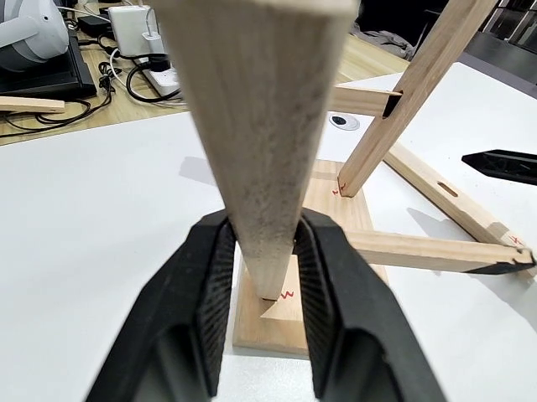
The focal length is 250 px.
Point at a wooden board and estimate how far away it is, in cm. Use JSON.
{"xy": [461, 18], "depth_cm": 16.4}
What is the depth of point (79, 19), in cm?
63.0
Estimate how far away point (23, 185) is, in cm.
30.8
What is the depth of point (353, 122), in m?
0.501
